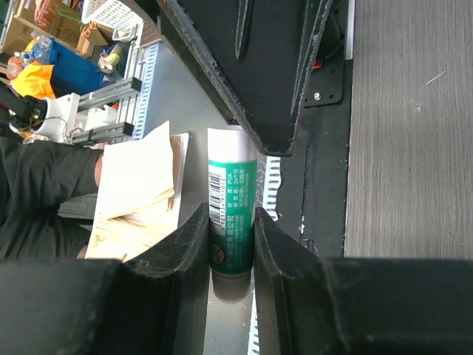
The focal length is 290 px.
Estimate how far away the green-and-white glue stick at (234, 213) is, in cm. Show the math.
True span ≈ 1.8 cm
Edge pixels: (209, 213), (253, 213)
Apparent span = 253 - 209 = 44 px
Depth = focal length * true span / apparent span = 290 * 1.8 / 44 = 11.9 cm
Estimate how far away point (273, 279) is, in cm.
6.5
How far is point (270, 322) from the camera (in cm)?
7.1
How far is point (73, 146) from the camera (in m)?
0.808
